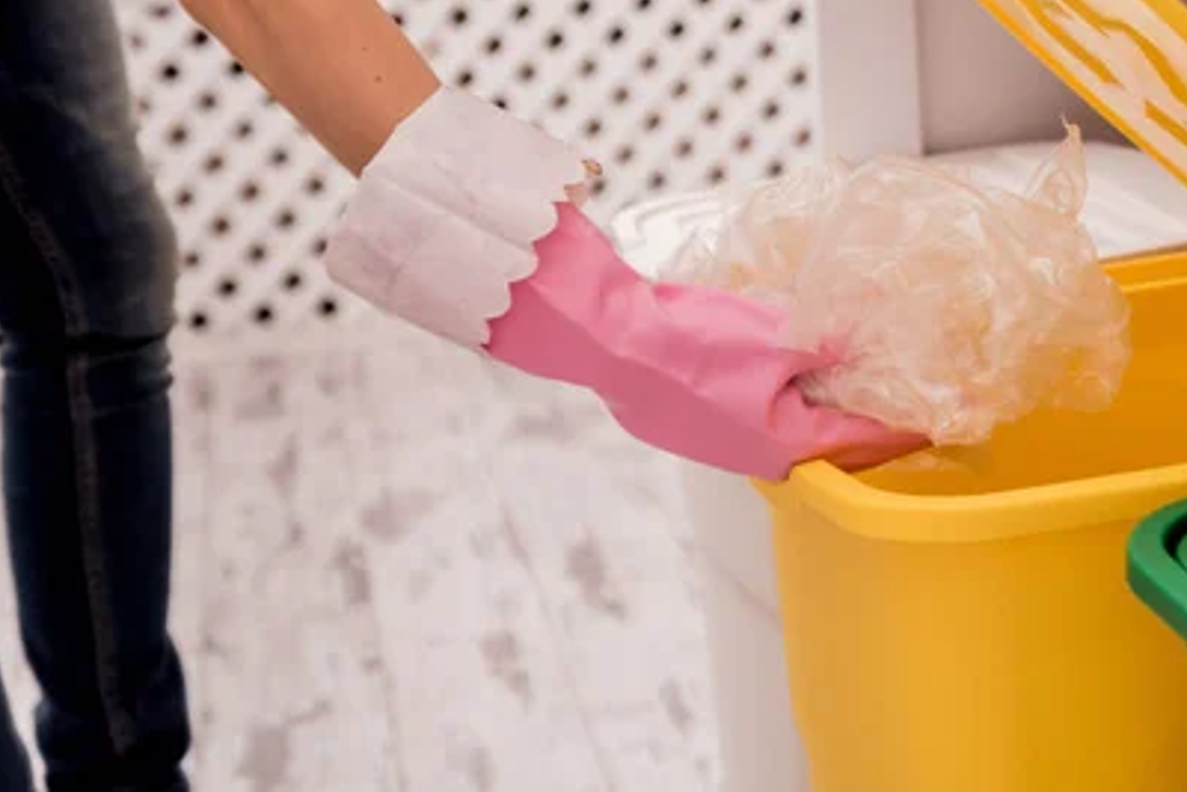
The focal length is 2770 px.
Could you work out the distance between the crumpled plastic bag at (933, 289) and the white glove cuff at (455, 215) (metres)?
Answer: 0.25 metres
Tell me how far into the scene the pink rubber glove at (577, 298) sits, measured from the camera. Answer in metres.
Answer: 1.27 metres
